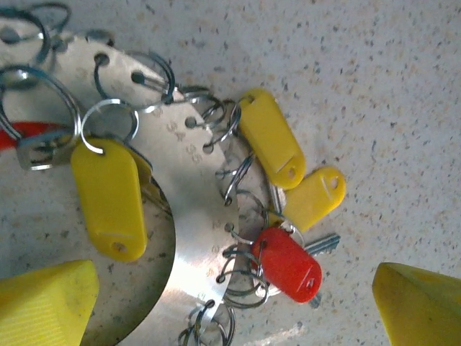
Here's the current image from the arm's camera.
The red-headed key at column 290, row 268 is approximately 22 mm in width.
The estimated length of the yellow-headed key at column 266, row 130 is 49 mm.
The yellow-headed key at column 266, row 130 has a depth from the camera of 124 mm.
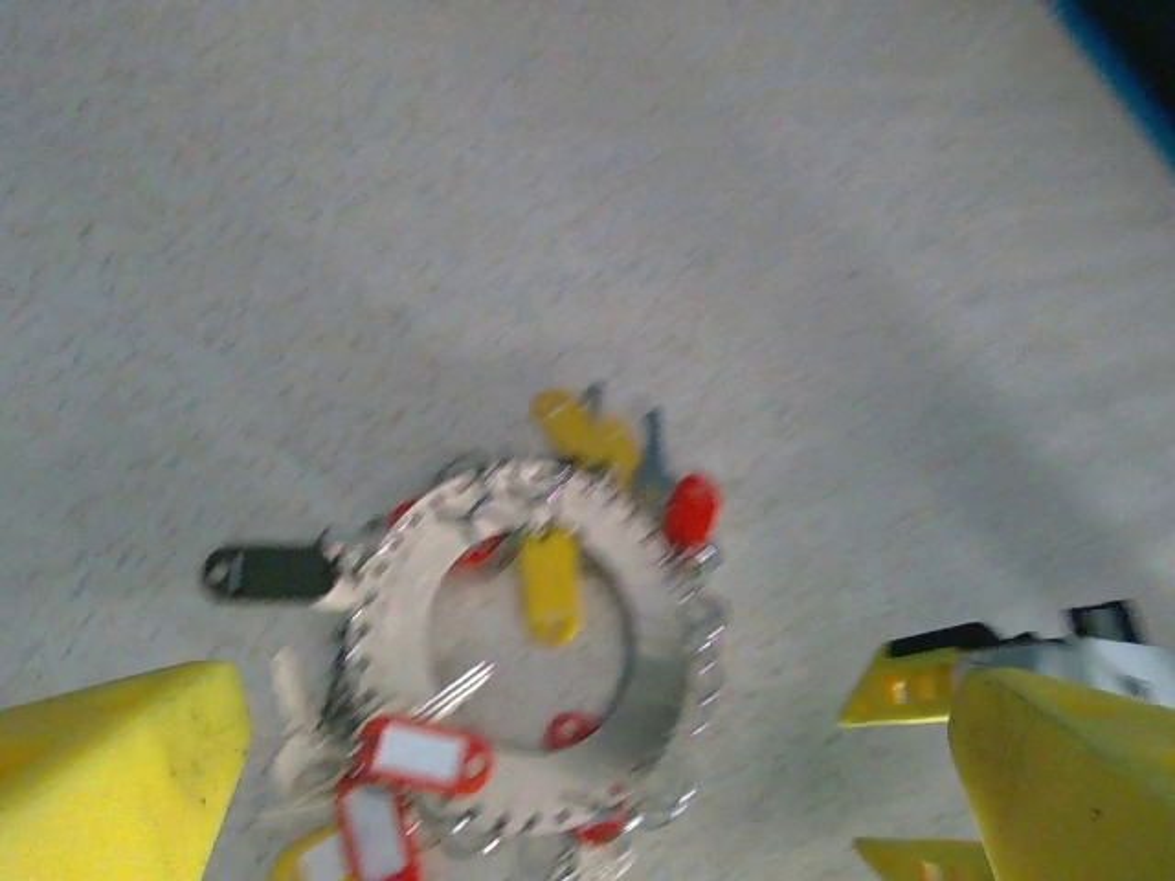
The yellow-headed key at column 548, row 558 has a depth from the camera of 295 mm.
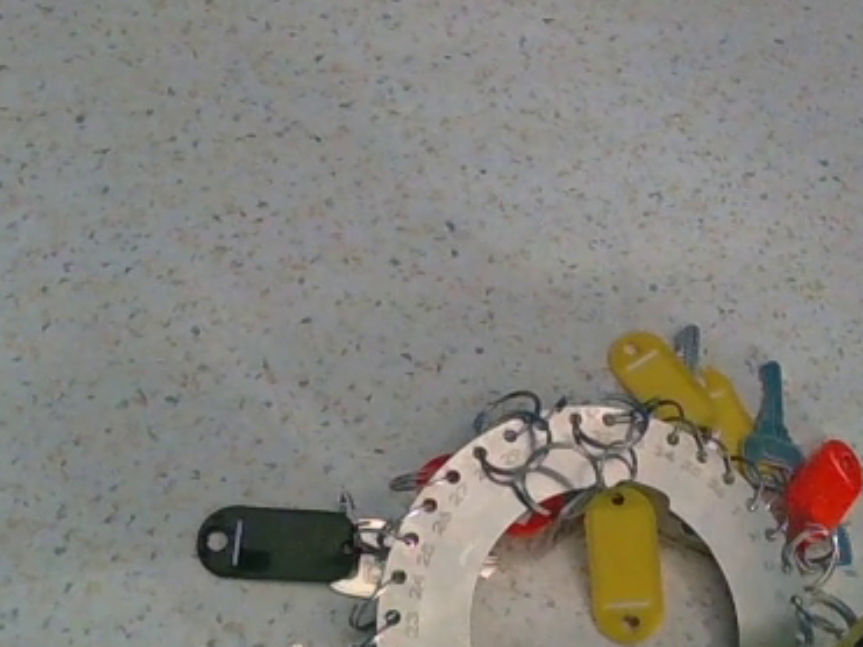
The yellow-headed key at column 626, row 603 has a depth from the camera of 280 mm.
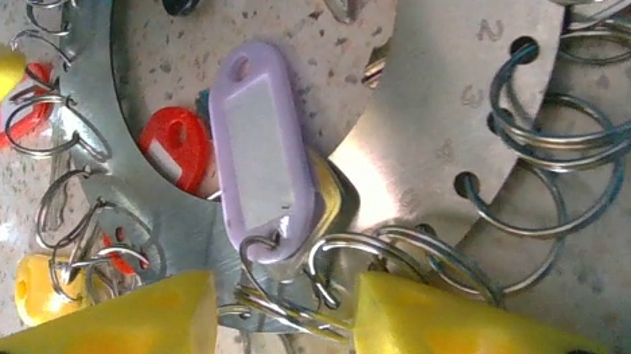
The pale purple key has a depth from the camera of 109 mm.
